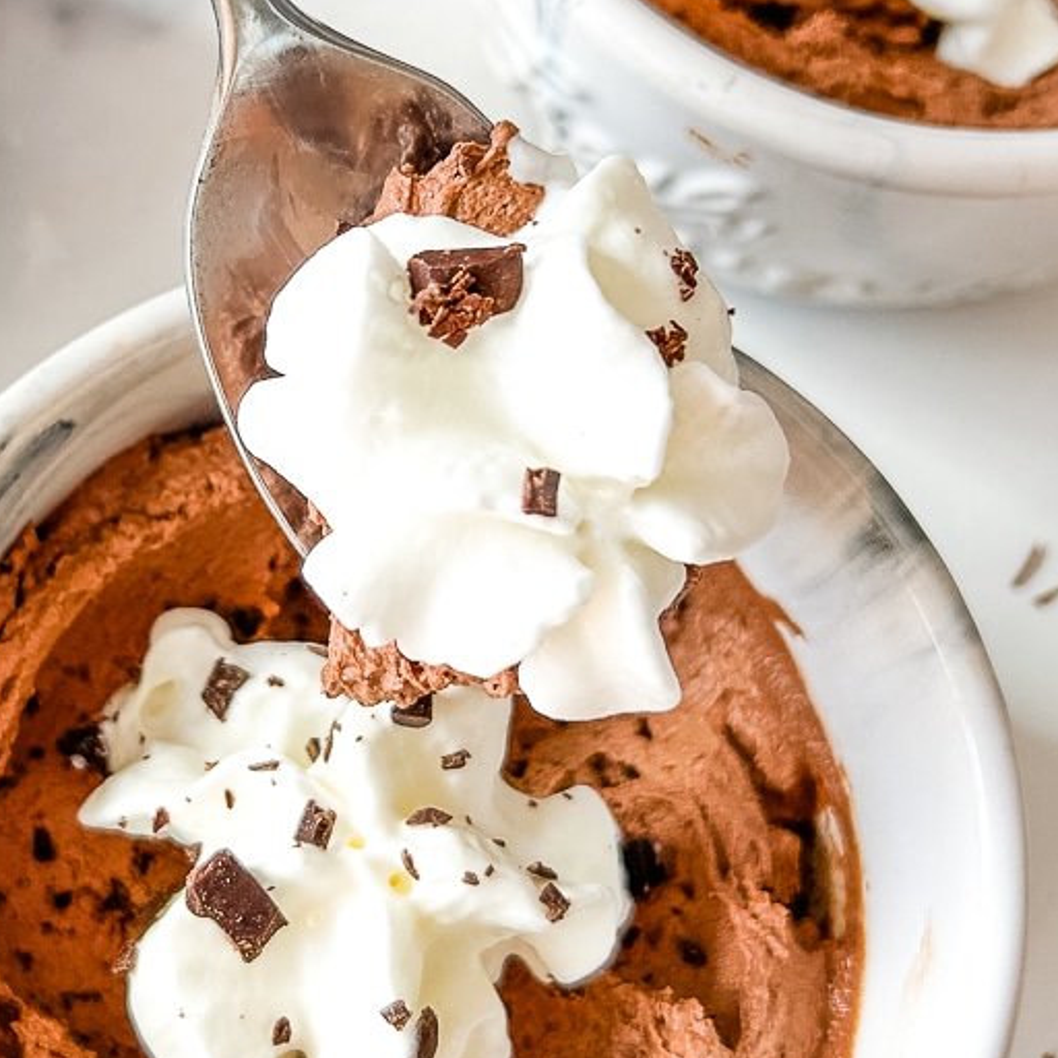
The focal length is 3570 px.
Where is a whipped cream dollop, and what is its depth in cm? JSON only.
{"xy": [517, 434], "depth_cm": 26.1}
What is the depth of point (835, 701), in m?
0.29
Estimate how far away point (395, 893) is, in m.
0.29
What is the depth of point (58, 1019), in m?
0.29
